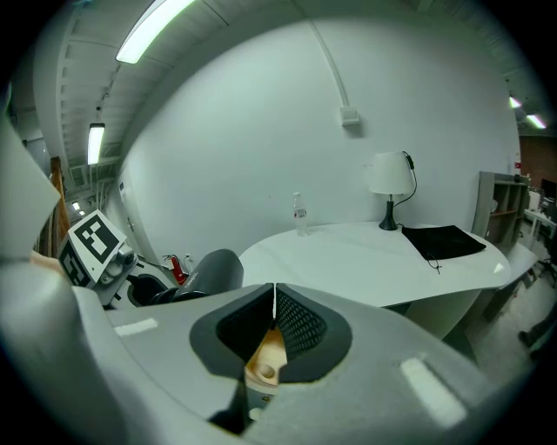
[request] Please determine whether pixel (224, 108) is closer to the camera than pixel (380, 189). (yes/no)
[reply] No.
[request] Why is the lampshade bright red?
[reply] It isn't red; the lampshade is white.
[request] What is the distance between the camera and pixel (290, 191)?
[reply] ~75.7 centimeters.
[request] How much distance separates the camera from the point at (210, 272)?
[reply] ~12.6 centimeters.
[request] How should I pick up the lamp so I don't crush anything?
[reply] Grip its dark stand, not the shade.
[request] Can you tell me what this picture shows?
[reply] A wide-angle view past a gripper's dark fingers shows a white table against a pale wall, with a lamp, a clear bottle and a flat black item on it, and a black-and-white marker off to the left.
